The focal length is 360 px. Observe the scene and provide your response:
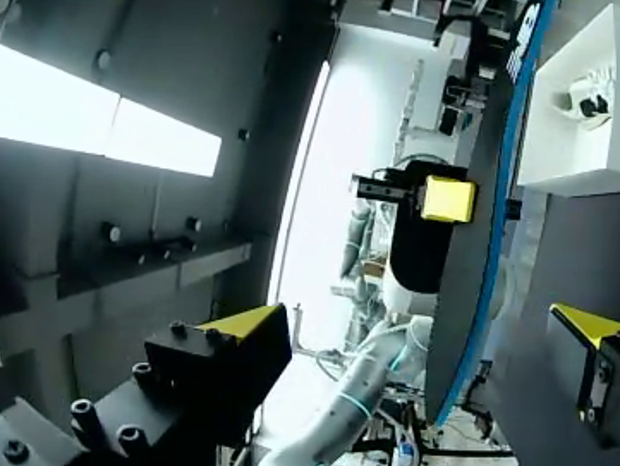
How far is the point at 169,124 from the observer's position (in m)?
1.895

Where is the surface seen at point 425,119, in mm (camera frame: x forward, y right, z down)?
(4502, 1517, -1526)

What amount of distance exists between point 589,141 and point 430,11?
467.5 centimetres

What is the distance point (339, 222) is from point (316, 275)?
2.714 feet

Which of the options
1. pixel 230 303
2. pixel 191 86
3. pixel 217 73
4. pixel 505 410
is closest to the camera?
pixel 505 410

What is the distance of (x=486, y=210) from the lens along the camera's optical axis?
151 mm

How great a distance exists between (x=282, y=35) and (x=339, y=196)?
8.385ft

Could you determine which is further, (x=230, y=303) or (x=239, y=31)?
(x=230, y=303)

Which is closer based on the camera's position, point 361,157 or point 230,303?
point 361,157

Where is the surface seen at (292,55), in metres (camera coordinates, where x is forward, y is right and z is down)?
(4.859, -0.369, -2.530)

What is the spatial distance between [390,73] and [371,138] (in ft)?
3.242

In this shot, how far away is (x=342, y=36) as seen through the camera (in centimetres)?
478.3

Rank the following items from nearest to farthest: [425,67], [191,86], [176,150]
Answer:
1. [176,150]
2. [191,86]
3. [425,67]

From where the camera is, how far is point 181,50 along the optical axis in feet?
9.629

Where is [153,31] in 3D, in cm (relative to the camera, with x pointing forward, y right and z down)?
(247.8, -142.4, -152.7)

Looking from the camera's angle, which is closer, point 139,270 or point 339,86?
point 139,270

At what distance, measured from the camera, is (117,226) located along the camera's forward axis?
287.0 centimetres

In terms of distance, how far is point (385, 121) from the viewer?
184.80 inches

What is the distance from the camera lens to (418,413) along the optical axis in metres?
2.343

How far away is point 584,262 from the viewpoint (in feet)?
1.935

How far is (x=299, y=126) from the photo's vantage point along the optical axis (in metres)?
4.963

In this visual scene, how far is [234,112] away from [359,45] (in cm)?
206.8

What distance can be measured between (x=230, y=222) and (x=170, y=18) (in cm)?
317.1
